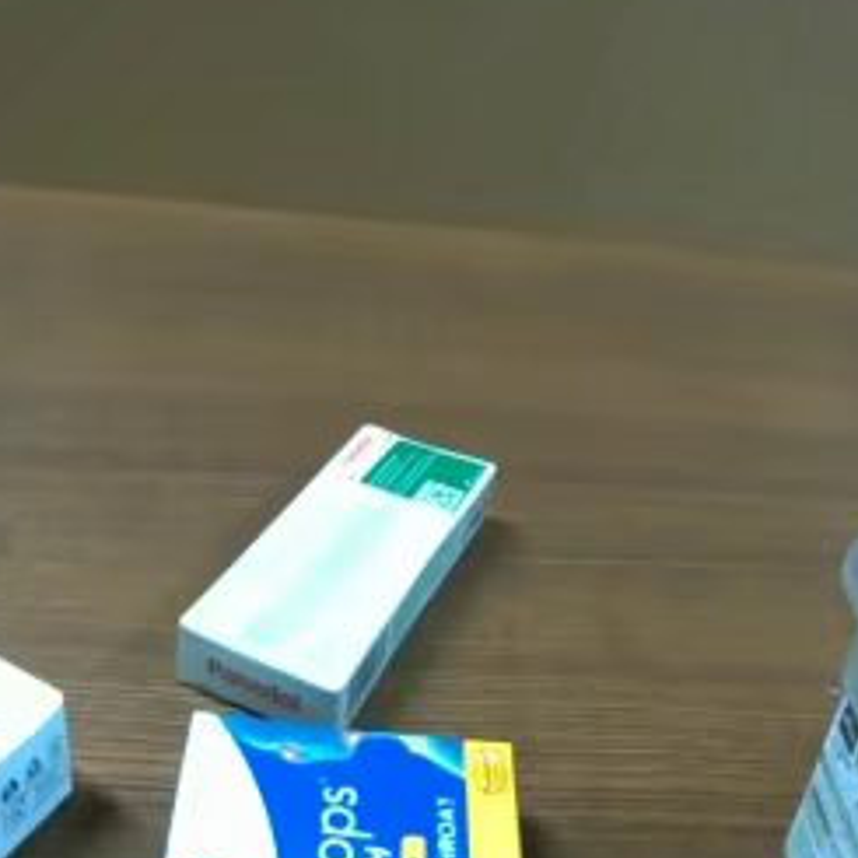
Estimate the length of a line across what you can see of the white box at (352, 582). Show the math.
Physical size ≈ 5.1 cm
Opposite edges: (269, 527), (412, 622)
Size in pixels = √((412 - 269)² + (622 - 527)²) = 172 px
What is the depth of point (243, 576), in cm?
32.2
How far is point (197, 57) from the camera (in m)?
0.568
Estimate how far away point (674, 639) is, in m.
0.361
